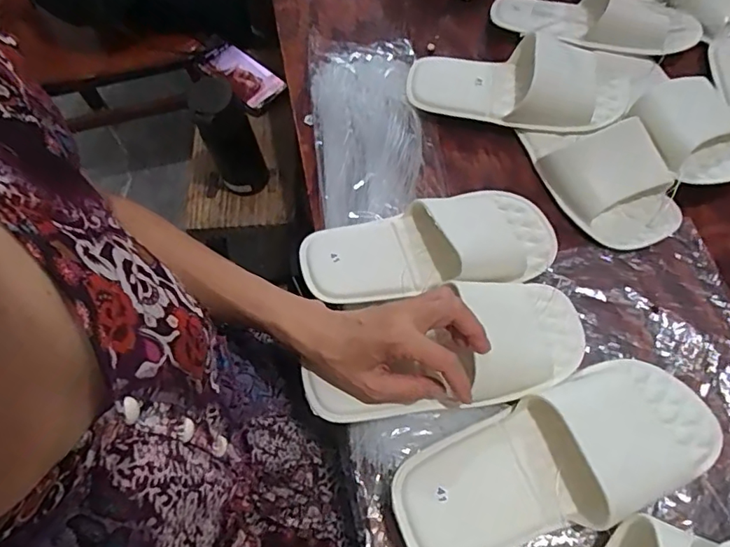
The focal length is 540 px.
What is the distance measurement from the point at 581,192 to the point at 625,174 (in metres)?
0.04

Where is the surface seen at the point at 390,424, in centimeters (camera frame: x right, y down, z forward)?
(2.2, 12.6, 44.7)

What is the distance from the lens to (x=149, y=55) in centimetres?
106.5

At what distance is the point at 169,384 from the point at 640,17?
0.63m

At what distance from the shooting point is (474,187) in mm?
570

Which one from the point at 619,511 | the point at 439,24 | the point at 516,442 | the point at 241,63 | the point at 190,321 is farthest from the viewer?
the point at 241,63

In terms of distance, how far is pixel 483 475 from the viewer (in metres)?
0.42

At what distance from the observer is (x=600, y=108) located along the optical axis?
1.895ft

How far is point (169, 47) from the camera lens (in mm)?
1059

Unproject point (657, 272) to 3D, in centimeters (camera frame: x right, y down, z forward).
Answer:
(28.3, -0.1, 51.7)

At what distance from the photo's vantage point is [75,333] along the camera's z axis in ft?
0.75

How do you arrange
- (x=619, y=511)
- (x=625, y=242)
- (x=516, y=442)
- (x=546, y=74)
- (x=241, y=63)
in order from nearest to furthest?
1. (x=619, y=511)
2. (x=516, y=442)
3. (x=625, y=242)
4. (x=546, y=74)
5. (x=241, y=63)

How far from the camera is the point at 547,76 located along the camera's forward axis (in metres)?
0.58

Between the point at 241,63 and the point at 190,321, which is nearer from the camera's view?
the point at 190,321

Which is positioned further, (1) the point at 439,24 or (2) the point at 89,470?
(1) the point at 439,24

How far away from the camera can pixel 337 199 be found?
54.5cm

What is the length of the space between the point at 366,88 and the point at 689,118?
33.6 centimetres

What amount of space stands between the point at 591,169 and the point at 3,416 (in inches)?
20.08

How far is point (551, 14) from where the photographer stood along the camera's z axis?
66.3cm

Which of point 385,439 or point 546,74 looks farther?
point 546,74

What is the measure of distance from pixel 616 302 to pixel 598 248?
0.06 metres

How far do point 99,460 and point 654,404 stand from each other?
426 mm

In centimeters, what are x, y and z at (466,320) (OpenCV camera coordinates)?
(7.7, 3.5, 40.6)
